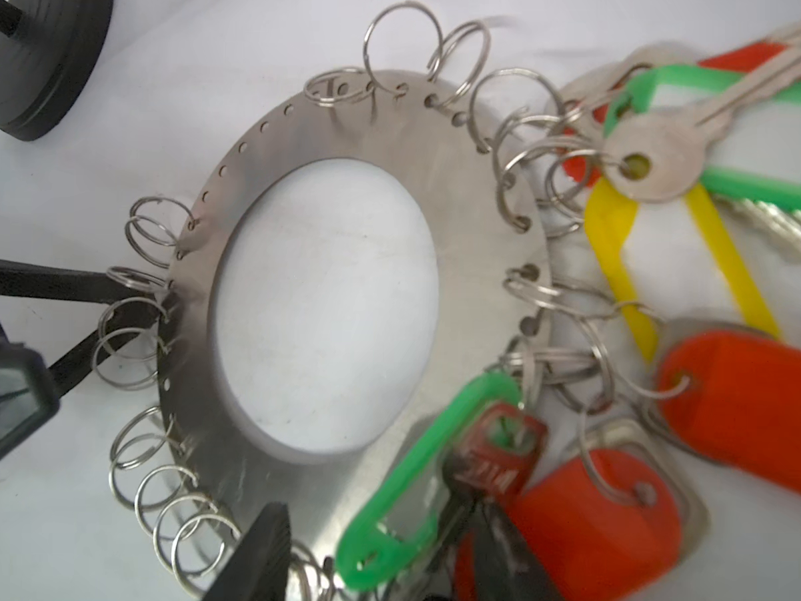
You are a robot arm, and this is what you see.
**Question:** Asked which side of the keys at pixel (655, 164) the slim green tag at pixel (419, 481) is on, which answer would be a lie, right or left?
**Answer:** right

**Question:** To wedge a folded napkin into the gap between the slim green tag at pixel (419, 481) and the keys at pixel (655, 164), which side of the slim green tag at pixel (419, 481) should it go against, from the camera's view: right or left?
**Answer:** right

